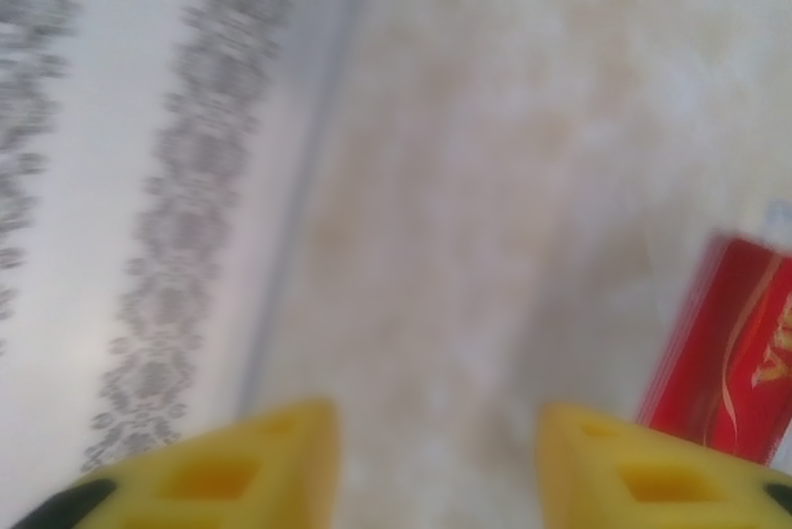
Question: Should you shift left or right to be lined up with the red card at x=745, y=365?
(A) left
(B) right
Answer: B

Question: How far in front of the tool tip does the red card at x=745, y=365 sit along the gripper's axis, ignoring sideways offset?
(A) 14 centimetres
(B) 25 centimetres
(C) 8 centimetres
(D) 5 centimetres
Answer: D

